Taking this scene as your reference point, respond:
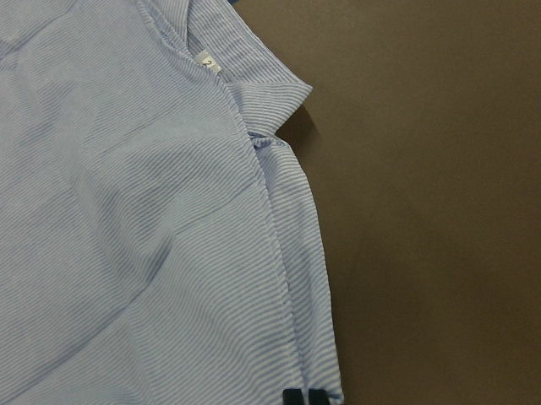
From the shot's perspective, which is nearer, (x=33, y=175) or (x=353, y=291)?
(x=353, y=291)

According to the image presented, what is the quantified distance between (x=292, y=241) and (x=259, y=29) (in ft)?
0.563

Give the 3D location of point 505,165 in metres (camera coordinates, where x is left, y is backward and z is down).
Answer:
(-0.150, -0.250, -0.023)

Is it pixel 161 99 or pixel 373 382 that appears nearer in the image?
pixel 373 382

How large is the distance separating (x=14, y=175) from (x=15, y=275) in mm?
76

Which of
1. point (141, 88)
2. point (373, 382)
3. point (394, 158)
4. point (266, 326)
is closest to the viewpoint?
point (266, 326)

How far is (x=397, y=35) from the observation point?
281mm

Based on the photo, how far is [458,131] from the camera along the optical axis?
0.260 metres

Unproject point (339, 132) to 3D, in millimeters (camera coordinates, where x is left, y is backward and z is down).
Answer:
(-47, -273, -49)

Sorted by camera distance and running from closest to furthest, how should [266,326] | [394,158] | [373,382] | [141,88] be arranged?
[266,326] < [373,382] < [394,158] < [141,88]

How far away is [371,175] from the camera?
0.263m

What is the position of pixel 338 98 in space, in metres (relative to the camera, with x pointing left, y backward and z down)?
(-0.048, -0.279, -0.074)

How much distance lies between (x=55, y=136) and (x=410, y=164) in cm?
25.8

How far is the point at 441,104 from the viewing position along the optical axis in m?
0.265

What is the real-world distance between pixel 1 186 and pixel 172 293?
6.56 inches

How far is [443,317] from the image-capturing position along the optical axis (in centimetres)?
23.7

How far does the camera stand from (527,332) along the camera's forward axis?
227 mm

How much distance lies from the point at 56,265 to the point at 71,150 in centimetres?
8.3

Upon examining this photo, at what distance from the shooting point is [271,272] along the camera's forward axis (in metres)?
0.212

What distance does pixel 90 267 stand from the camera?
10.21 inches

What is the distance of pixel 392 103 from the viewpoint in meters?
0.271

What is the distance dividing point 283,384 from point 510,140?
0.678 ft

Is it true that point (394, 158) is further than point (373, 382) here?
Yes
